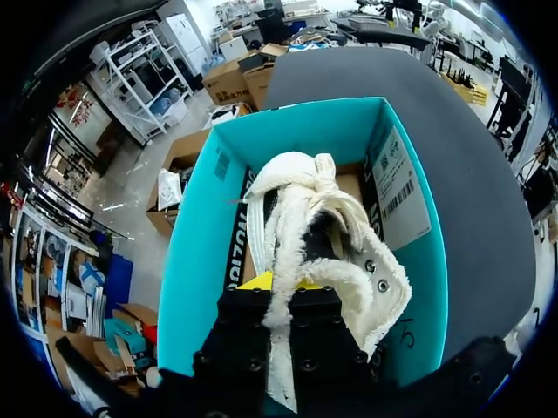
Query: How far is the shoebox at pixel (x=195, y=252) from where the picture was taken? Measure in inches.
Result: 6.7in
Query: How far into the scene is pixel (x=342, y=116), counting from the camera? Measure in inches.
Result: 7.5in
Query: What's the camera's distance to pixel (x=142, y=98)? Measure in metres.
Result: 1.844m
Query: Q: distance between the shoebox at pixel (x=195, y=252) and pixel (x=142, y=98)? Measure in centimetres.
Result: 308.3cm
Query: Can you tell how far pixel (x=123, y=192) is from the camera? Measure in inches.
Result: 79.1in
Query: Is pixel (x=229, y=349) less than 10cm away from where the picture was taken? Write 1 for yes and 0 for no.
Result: 1
